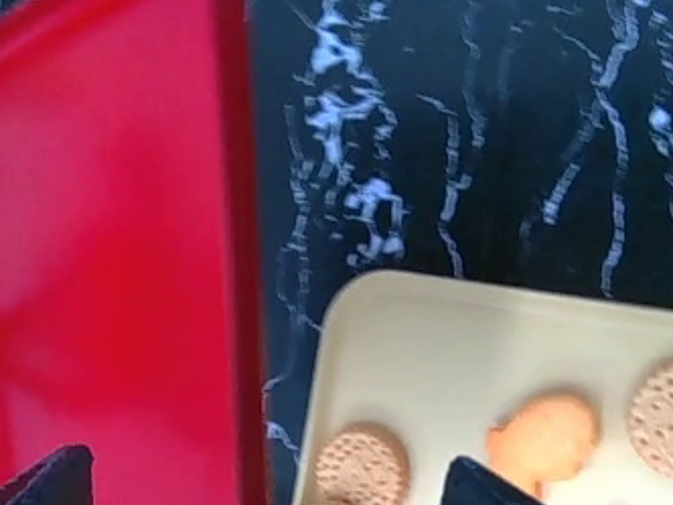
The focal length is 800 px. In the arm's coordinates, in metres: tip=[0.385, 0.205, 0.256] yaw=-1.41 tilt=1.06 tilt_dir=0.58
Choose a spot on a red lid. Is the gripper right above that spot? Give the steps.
Red lid: pixel (94, 155)
Where the gripper would land: (579, 430)
Offset right in the picture ~ -0.088 m
Offset up in the picture ~ 0.085 m
Picture right, in the arm's axes = (cos(yaw), sin(yaw)) = (cos(-1.41), sin(-1.41)) = (0.160, -0.987)
Picture up, in the arm's axes = (-sin(yaw), cos(yaw)) = (0.987, 0.160)
Move = offset right * picture right + offset up * picture up = -0.088 * (0.160, -0.987) + 0.085 * (0.987, 0.160) = (0.070, 0.100) m
New position = tip + move = (0.385, 0.205) + (0.070, 0.100) = (0.455, 0.305) m
Length of the move = sqrt(0.070**2 + 0.100**2) = 0.122 m
Lined up (within 0.02 m)? 0.122 >= 0.02, so no
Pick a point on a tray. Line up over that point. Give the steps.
Tray: pixel (432, 357)
Where the gripper would land: (579, 430)
Offset right in the picture ~ -0.072 m
Offset up in the picture ~ 0.033 m
Picture right, in the arm's axes = (cos(yaw), sin(yaw)) = (cos(-1.41), sin(-1.41)) = (0.160, -0.987)
Picture up, in the arm's axes = (-sin(yaw), cos(yaw)) = (0.987, 0.160)
Move = offset right * picture right + offset up * picture up = -0.072 * (0.160, -0.987) + 0.033 * (0.987, 0.160) = (0.021, 0.076) m
New position = tip + move = (0.385, 0.205) + (0.021, 0.076) = (0.406, 0.281) m
Length of the move = sqrt(0.021**2 + 0.076**2) = 0.079 m
Lined up before moving (within 0.02 m)? 0.079 >= 0.02, so no
